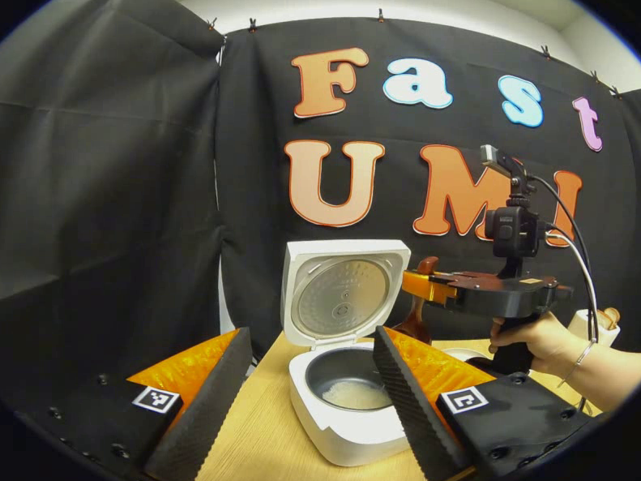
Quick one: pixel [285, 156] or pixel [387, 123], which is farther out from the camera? Pixel [285, 156].
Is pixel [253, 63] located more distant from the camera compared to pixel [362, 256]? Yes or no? Yes.
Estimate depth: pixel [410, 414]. 3.1 inches.
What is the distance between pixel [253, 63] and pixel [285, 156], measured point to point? 17.7 inches.
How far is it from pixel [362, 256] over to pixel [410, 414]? 12.0 inches.
